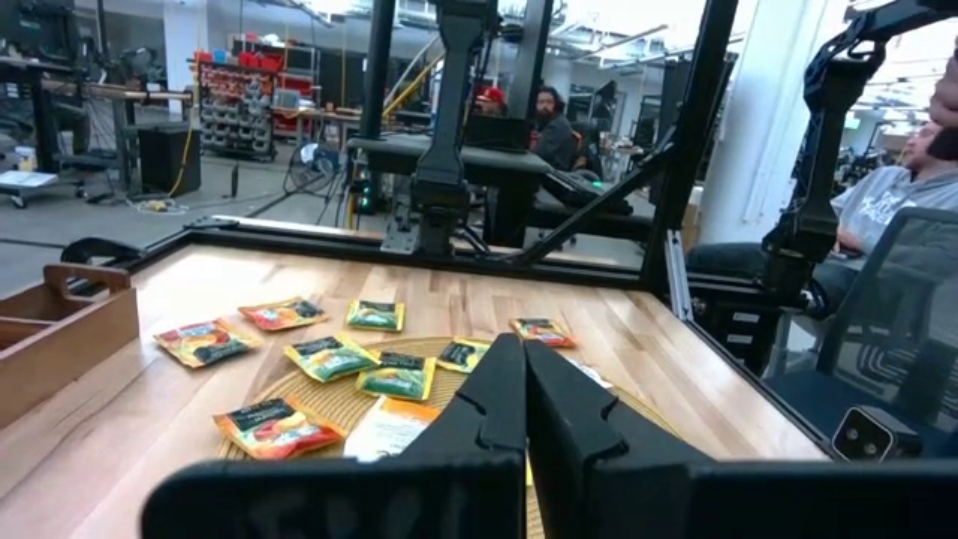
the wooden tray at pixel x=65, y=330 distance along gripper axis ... 245 millimetres.
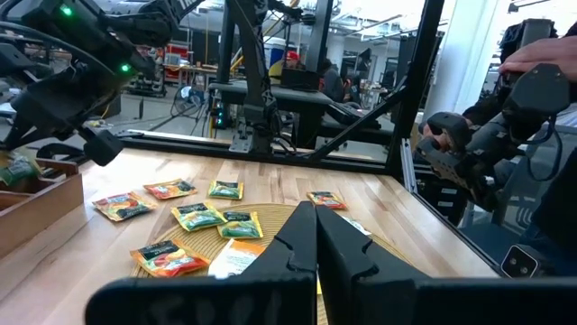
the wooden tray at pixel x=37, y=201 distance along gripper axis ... 243 millimetres.
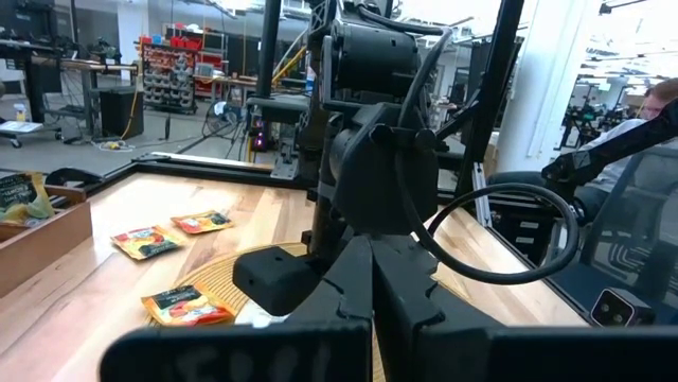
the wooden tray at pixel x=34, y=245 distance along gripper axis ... 228 millimetres.
